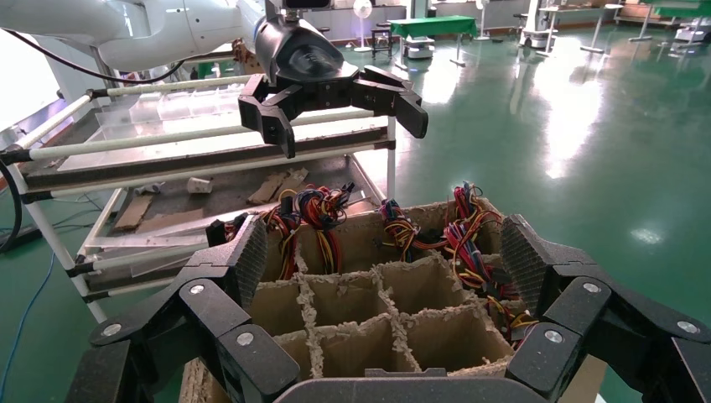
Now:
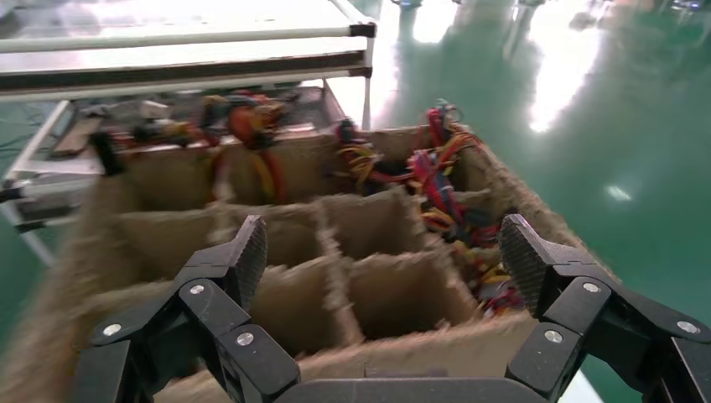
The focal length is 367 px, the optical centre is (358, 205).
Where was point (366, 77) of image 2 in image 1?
[389, 149]
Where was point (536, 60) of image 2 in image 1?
[543, 113]
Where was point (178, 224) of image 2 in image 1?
[271, 292]
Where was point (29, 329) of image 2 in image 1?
[190, 373]
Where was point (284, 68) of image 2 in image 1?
[318, 146]
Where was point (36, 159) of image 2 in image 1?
[101, 235]
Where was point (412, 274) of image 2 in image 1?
[455, 323]
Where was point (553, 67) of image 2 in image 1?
[561, 119]
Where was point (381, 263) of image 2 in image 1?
[431, 315]
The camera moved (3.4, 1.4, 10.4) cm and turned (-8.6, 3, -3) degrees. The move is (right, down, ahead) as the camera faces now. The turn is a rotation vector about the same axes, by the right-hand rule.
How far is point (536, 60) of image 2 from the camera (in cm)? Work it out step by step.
In image 1: (543, 113)
Lens distortion: small
Without the rotation = (543, 113) rotated by (8.6, -3, 3) degrees = (534, 65)
Parallax in y = 65 - 60 = 5 px, too small to triangulate
Depth by eye: about 317.6 cm
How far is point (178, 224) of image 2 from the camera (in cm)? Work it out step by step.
In image 1: (271, 292)
Lens distortion: small
Without the rotation = (271, 292) rotated by (8.6, -3, 3) degrees = (250, 231)
Parallax in x = 250 - 178 = 72 px
Pixels from centre = 250 - 358 = -108 px
Depth = (focal length * move right - pixels from centre * move ahead) / parallax = (367 * 3.4 - (-108) * 10.4) / 72 = (1247.8 - (-1123.2)) / 72 = 2371 / 72 = 32.9 cm
